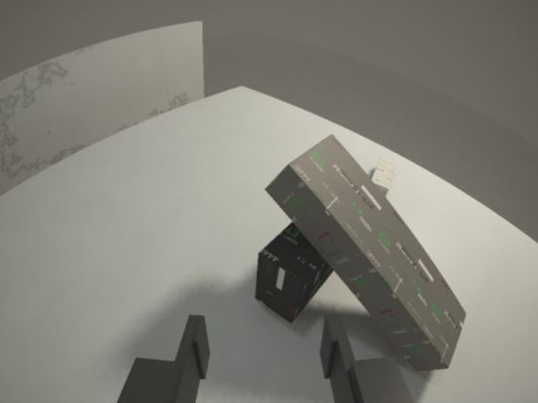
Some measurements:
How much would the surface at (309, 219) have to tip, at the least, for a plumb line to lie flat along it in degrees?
0

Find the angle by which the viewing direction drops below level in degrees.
41

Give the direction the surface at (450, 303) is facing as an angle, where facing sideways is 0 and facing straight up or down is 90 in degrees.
61

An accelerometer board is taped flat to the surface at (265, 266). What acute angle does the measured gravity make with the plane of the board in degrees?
0

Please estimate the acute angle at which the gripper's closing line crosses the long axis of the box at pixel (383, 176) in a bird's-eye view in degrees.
61

